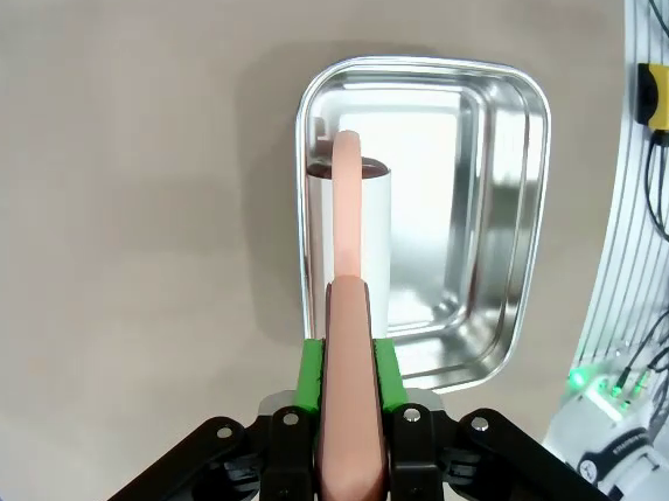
[request] What's the camera's distance to point column 154, row 91 in centimeters? No need to be exact. Leave out the unit.
[reply] 20
[request] distance from camera to point column 90, row 89 in centimeters? No need to be exact. Leave out the unit.
[reply] 19
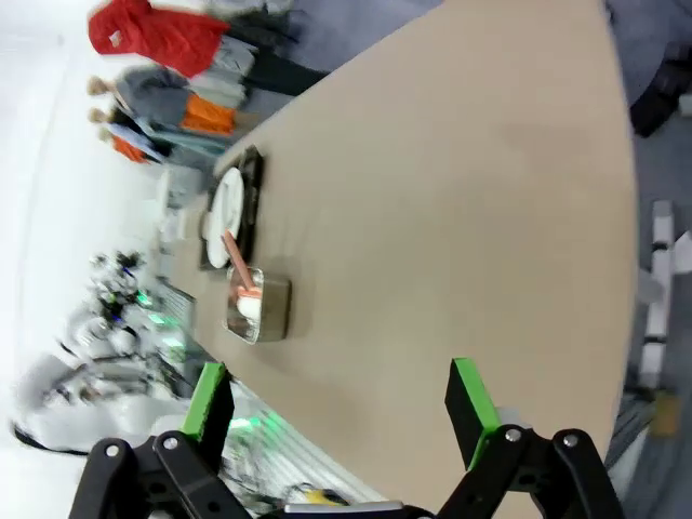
[request] What's the camera's distance to the table located at column 453, row 195 in centimeters? No need to be exact. Leave out the unit.
[reply] 38
[request] distance from camera to point column 560, row 96 in centimeters? No need to be exact. Leave out the unit.
[reply] 28
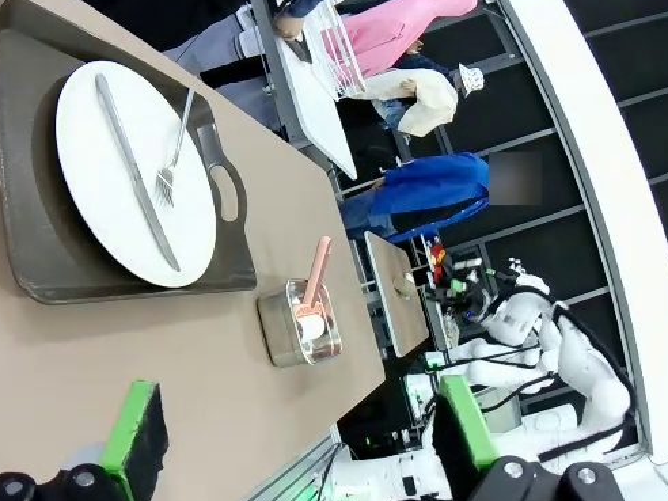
[request] What's the camera's distance to the tray located at column 38, row 261 in centimeters? No need to be exact. Leave out the unit.
[reply] 33
[request] distance from camera to point column 379, row 403 in centimeters? No need to be exact. Leave out the unit.
[reply] 206
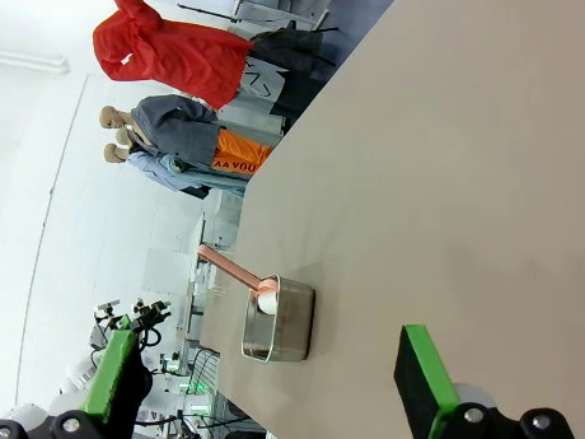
[request] What's the camera's distance to the pan located at column 279, row 325 in centimeters? No need to be exact. Leave out the unit.
[reply] 59
[request] distance from camera to point column 104, row 92 in centimeters? No need to be exact. Leave out the unit.
[reply] 454
